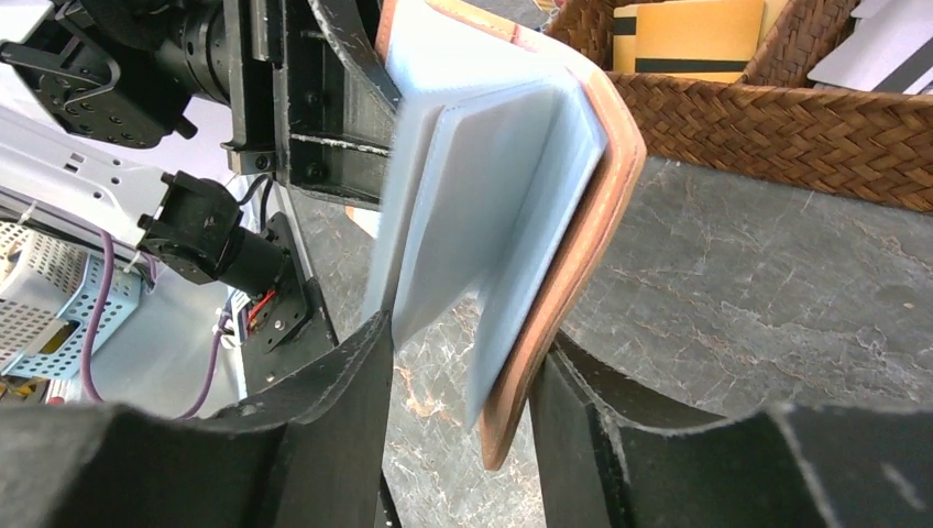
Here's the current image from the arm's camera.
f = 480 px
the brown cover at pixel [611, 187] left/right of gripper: right
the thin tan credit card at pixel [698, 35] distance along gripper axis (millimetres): 238
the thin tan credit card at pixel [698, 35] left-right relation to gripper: right
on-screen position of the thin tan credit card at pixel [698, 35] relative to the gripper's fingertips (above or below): above
